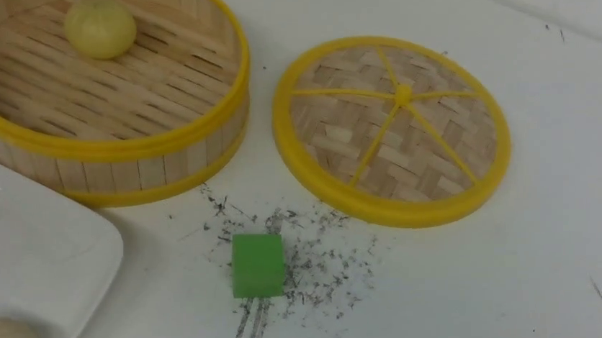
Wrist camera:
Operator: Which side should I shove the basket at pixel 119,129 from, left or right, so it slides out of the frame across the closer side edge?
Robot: right
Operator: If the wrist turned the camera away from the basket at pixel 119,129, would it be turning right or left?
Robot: right
